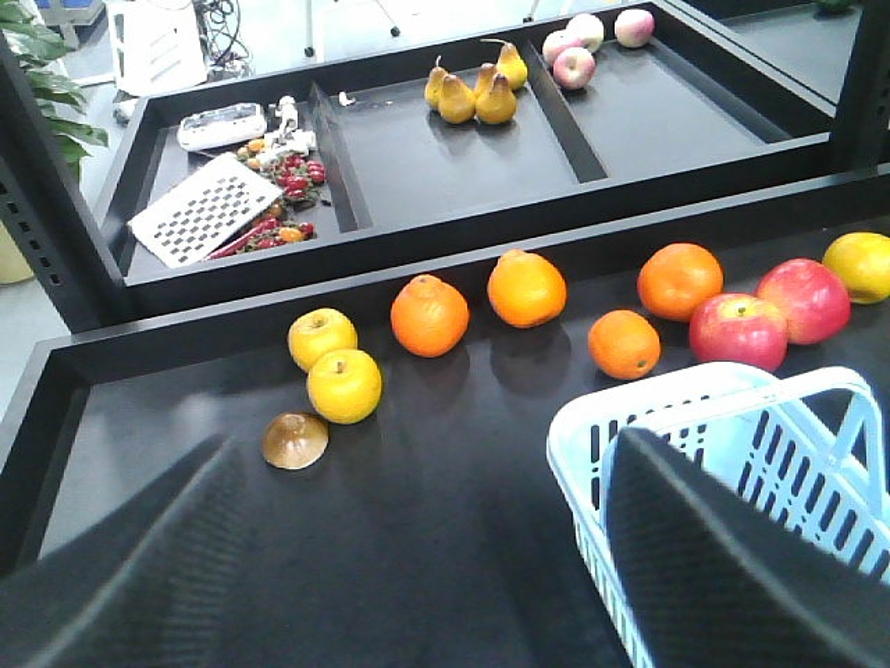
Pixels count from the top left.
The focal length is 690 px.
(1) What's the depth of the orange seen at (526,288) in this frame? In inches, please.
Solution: roughly 31.1 inches
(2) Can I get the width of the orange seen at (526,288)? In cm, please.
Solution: roughly 9.1 centimetres
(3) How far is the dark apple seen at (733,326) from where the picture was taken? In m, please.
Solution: roughly 0.691 metres
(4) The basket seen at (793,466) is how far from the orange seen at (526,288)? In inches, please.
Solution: roughly 13.3 inches
